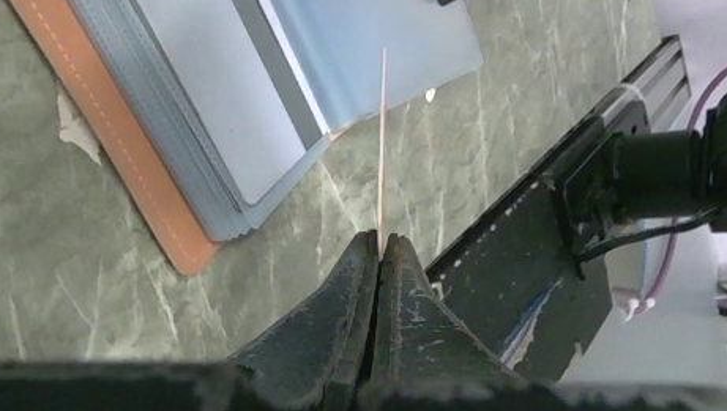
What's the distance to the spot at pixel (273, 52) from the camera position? 230 millimeters
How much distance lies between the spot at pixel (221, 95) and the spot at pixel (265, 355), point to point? 138 millimeters
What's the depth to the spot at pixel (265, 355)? 84 millimeters
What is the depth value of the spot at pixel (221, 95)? 208 millimeters
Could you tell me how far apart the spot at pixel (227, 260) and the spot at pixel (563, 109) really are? 297 millimeters
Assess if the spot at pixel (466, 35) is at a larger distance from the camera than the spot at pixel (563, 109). no
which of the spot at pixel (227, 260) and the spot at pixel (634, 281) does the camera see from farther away the spot at pixel (634, 281)
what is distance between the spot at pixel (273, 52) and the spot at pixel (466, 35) 72 millimeters
